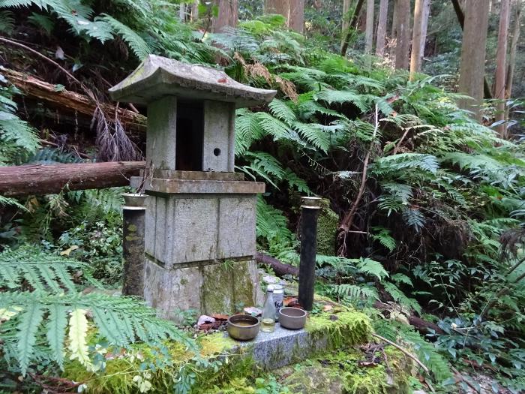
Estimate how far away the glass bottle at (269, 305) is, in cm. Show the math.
Endpoints: (273, 284), (266, 332)
Real span: about 35.0 cm
Apparent span = sqrt((273 - 266)^2 + (332 - 284)^2) = 49 px
Focal length: about 330 px
Depth = focal length * real span / apparent span = 330 * 35.0 / 49 = 235.7 cm
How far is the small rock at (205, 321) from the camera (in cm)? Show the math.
Endpoints: (196, 324), (215, 318)
Real span: about 13.6 cm
Apparent span = sqrt((215 - 196)^2 + (324 - 318)^2) = 20 px
Depth = focal length * real span / apparent span = 330 * 13.6 / 20 = 224.4 cm
